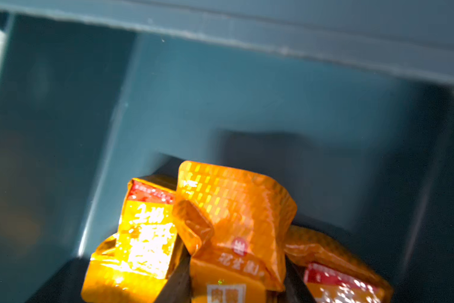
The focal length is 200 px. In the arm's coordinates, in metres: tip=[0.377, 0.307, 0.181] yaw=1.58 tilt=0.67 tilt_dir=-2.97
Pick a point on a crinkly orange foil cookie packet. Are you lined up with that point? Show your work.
Crinkly orange foil cookie packet: pixel (229, 221)
Where the gripper would land, going straight down: (233, 274)
Offset right in the picture ≈ 0.000 m
Offset up in the picture ≈ 0.024 m
Picture right, in the arm's axes = (cos(yaw), sin(yaw)) = (cos(1.58), sin(1.58)) = (-0.009, 1.000)
Picture up, in the arm's axes = (-sin(yaw), cos(yaw)) = (-1.000, -0.009)
Move = offset right × picture right + offset up × picture up = 0.000 × (-0.009, 1.000) + 0.024 × (-1.000, -0.009) = (-0.024, 0.000) m
New position = tip + move = (0.377, 0.307) + (-0.024, 0.000) = (0.353, 0.307) m
Length of the move = √((-0.024)² + 0.000²) = 0.024 m
Lined up (within 0.02 m)? 0.024 ≥ 0.02, so no
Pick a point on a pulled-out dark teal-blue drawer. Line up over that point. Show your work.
Pulled-out dark teal-blue drawer: pixel (42, 140)
Where the gripper would land, going straight down: (233, 274)
Offset right in the picture ≈ -0.090 m
Offset up in the picture ≈ 0.057 m
Picture right, in the arm's axes = (cos(yaw), sin(yaw)) = (cos(1.58), sin(1.58)) = (-0.009, 1.000)
Picture up, in the arm's axes = (-sin(yaw), cos(yaw)) = (-1.000, -0.009)
Move = offset right × picture right + offset up × picture up = -0.090 × (-0.009, 1.000) + 0.057 × (-1.000, -0.009) = (-0.056, -0.091) m
New position = tip + move = (0.377, 0.307) + (-0.056, -0.091) = (0.321, 0.216) m
Length of the move = √((-0.056)² + (-0.091)²) = 0.107 m
Lined up to begin with (within 0.02 m)? 0.107 ≥ 0.02, so no
